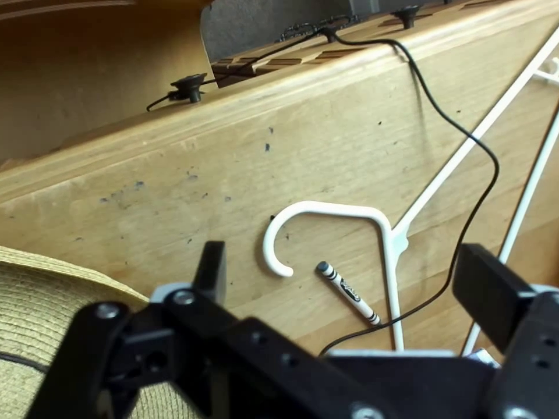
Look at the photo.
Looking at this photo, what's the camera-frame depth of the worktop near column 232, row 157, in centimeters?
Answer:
27.8 cm
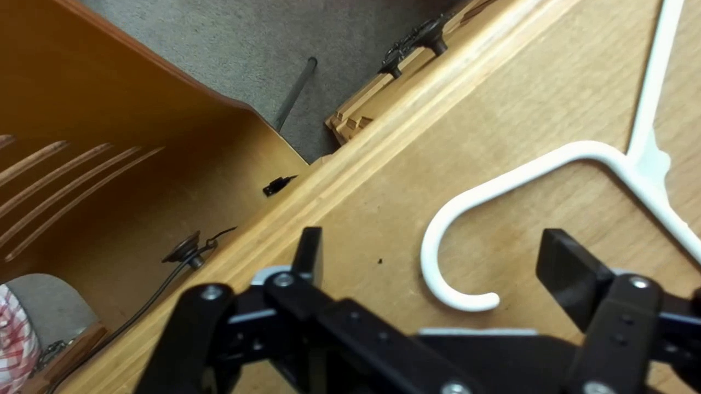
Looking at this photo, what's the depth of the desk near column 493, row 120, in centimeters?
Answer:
17.9 cm
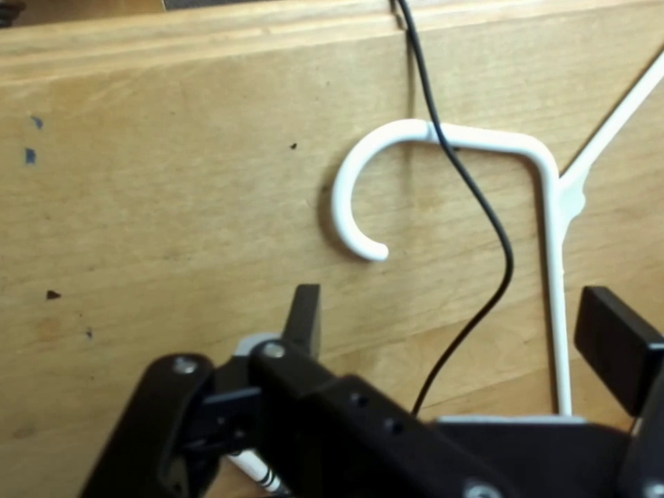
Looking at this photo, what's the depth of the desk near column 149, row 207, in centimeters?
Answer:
18.5 cm
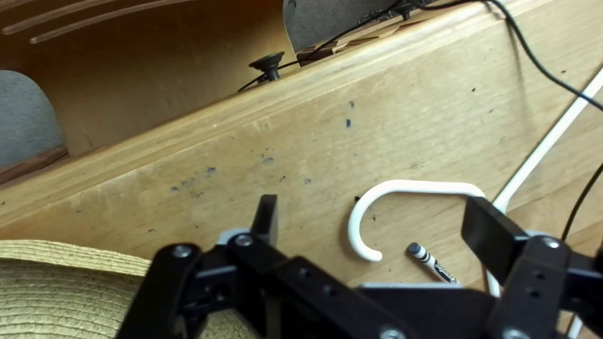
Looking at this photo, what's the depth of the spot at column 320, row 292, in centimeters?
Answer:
8.4 cm
